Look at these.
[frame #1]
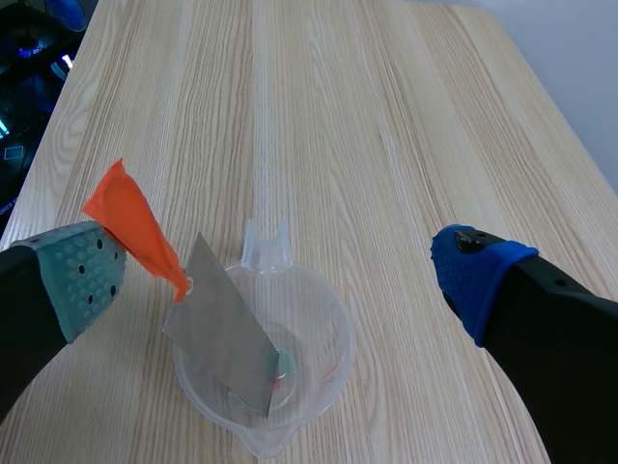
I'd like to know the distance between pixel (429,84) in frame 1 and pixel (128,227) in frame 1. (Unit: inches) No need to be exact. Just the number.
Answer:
19
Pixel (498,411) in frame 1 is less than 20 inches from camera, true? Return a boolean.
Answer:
True
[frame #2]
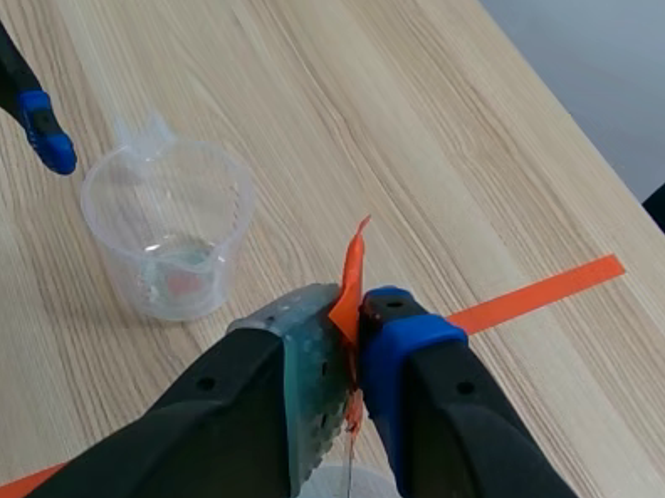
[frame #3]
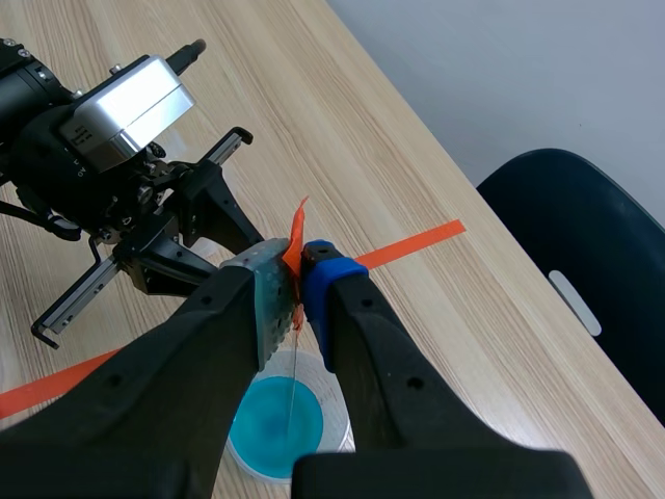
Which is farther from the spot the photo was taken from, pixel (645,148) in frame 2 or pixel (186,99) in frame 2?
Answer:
pixel (645,148) in frame 2
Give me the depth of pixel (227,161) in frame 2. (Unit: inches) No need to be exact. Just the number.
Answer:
16
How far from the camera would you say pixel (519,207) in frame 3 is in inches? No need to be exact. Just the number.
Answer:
24
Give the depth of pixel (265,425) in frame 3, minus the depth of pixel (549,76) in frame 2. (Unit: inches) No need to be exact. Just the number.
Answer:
-26
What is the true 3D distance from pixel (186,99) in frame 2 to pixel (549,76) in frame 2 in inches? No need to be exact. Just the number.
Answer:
26
